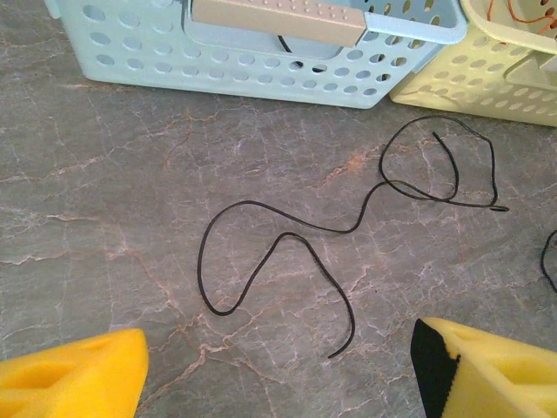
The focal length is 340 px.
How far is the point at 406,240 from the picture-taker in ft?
0.748

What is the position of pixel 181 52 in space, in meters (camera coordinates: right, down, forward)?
(-0.048, -0.082, 0.177)

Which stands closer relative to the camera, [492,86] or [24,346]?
[24,346]

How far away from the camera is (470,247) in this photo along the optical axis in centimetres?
24.1

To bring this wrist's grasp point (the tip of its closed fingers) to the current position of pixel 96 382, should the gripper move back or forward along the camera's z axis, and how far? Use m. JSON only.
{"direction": "back", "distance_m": 0.023}

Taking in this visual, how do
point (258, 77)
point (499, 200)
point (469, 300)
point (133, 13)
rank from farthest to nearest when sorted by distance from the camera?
point (499, 200)
point (469, 300)
point (258, 77)
point (133, 13)

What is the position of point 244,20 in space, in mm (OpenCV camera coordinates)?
(-13, -82, 147)

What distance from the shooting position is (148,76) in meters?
0.195

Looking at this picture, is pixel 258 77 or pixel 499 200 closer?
pixel 258 77

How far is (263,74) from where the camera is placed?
7.87 inches

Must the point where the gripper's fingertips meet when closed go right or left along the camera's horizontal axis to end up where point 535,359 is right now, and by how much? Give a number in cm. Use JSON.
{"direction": "right", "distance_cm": 5.2}

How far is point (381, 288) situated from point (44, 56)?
244 mm

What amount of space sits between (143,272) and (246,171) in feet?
0.273

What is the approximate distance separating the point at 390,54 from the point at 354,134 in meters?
0.063

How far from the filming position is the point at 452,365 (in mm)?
72

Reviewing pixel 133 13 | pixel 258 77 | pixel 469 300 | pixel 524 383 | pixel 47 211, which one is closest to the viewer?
pixel 524 383

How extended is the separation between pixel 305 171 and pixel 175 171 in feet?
0.266

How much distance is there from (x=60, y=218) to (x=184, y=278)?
7.0 centimetres

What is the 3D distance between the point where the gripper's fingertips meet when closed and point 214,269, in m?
0.099

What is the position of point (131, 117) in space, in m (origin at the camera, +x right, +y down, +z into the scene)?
(-0.084, -0.054, 0.201)

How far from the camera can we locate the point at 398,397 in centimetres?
19.2

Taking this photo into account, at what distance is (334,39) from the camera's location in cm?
16.3

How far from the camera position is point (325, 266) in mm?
205

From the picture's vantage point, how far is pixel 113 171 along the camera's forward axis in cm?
18.8

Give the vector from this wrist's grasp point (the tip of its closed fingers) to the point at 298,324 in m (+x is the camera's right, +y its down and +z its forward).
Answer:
(0.012, 0.029, 0.096)

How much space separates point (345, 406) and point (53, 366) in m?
0.158
